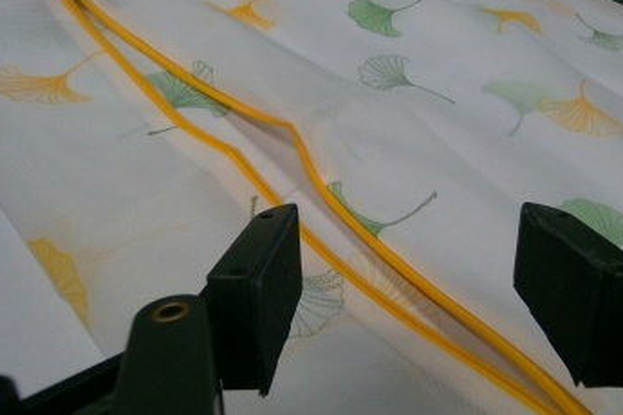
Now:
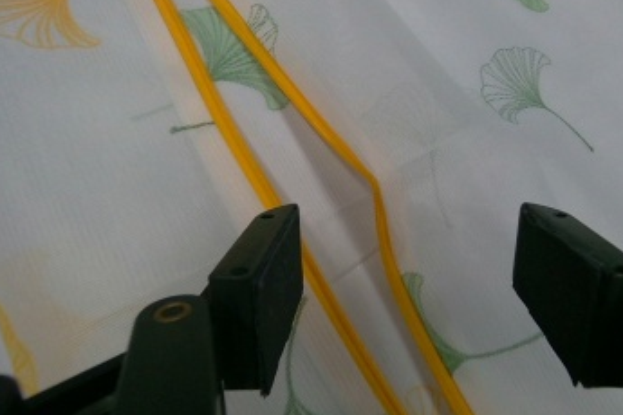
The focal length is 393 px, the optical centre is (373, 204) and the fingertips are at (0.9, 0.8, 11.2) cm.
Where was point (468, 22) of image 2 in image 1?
[345, 48]
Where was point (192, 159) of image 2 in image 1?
[165, 148]
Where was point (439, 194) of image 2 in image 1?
[345, 140]
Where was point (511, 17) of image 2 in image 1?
[376, 42]
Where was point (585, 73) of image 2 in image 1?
[437, 62]
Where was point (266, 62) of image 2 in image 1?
[209, 91]
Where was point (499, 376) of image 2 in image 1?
[412, 232]
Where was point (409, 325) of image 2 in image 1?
[338, 215]
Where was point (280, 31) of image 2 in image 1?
[215, 72]
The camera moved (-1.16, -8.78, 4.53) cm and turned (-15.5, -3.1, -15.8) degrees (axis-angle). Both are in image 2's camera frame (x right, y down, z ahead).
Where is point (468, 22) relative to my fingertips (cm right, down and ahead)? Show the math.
Same point in image 1: (345, 48)
Lens distortion: small
With the camera's turn undone = (345, 48) rotated by (15.5, 3.1, 15.8) degrees = (430, -92)
Disparity in y = -92 - 22 = -114 px
Pixels from centre = -92 - 204 = -296 px
Depth = (focal length × move down - pixels from centre × move ahead) / disparity = (393 × (-8.78) - (-296) × 4.53) / (-114) = (-3450.54 - (-1340.88)) / (-114) = -2109.66 / (-114) = 18.5 cm
Right of the camera = (x - centre x) × depth / focal length = (468 - 373) × 18.5 / 393 = 4.5 cm
Down from the camera = (y - centre y) × depth / focal length = (22 - 204) × 18.5 / 393 = -8.6 cm
From the fingertips = (right, down, depth) - fingertips = (4.5, -8.6, 18.5) - (0.9, 0.8, 11.2) = (3.6, -9.4, 7.3) cm
Would the fingertips close on that exact spot? no
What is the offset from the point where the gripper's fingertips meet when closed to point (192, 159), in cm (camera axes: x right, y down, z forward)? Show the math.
Same point in image 1: (165, 148)
Lens distortion: small
With the camera's turn undone = (165, 148) rotated by (15.5, 3.1, 15.8) degrees = (212, -21)
Disparity in y = -21 - 159 = -180 px
Pixels from centre = -21 - 204 = -225 px
Depth = (focal length × move down - pixels from centre × move ahead) / disparity = (393 × (-8.78) - (-225) × 4.53) / (-180) = (-3450.54 - (-1019.25)) / (-180) = -2431.29 / (-180) = 13.5 cm
Right of the camera = (x - centre x) × depth / focal length = (192 - 373) × 13.5 / 393 = -6.2 cm
Down from the camera = (y - centre y) × depth / focal length = (159 - 204) × 13.5 / 393 = -1.5 cm
From the fingertips = (right, down, depth) - fingertips = (-6.2, -1.5, 13.5) - (0.9, 0.8, 11.2) = (-7.1, -2.3, 2.3) cm
Would the fingertips close on that exact spot? no
